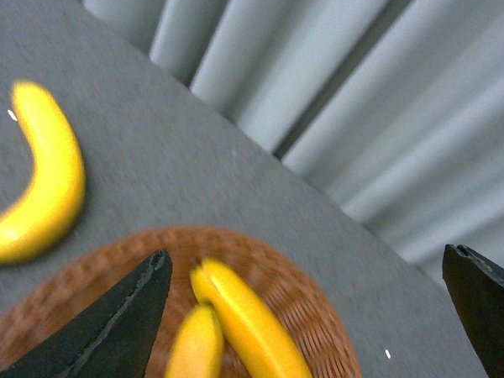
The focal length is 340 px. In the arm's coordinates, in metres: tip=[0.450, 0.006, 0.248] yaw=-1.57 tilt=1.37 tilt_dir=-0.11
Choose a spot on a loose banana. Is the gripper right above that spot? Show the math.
Loose banana: at (46, 181)
Where the gripper would land: below the picture
Offset right in the picture ≈ -0.116 m
Offset up in the picture ≈ 0.133 m
Picture right, in the arm's axes = (cos(yaw), sin(yaw)) = (cos(-1.57), sin(-1.57)) = (0.001, -1.000)
Picture up, in the arm's axes = (-sin(yaw), cos(yaw)) = (1.000, 0.001)
Move = offset right × picture right + offset up × picture up = -0.116 × (0.001, -1.000) + 0.133 × (1.000, 0.001) = (0.133, 0.116) m
New position = tip + move = (0.450, 0.006) + (0.133, 0.116) = (0.583, 0.122) m
Length of the move = √(0.133² + 0.116²) = 0.176 m
Lined up (within 0.02 m)? 0.176 ≥ 0.02, so no
